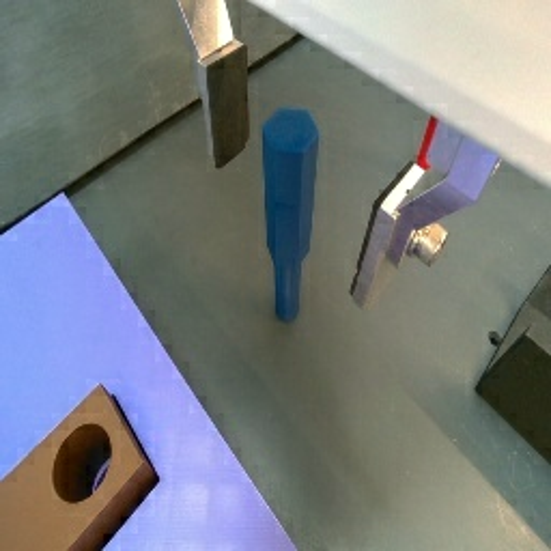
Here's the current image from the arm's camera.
> At what distance from the camera does the point at column 65, row 244 appear?
A: 16.8cm
B: 9.1cm
C: 4.9cm
A
> Check whether the point at column 237, row 181 lies at a greater depth than the point at column 67, row 349.
A: Yes
B: No
A
> Estimate the distance that separates the point at column 334, row 506 and the point at column 429, row 295.
A: 11.5cm
B: 21.8cm
A
> How far apart, point to point, are the point at column 67, row 349 and the point at column 418, row 349?
A: 30.4cm
B: 11.0cm
C: 18.3cm
C
> From this vantage point, how far off is the point at column 418, row 349?
A: 4.3cm
B: 9.2cm
C: 42.7cm
D: 19.8cm
D
> Order the point at column 429, row 295 and the point at column 334, row 506 by distance to the camera: which is closest?
A: the point at column 429, row 295
B: the point at column 334, row 506
B
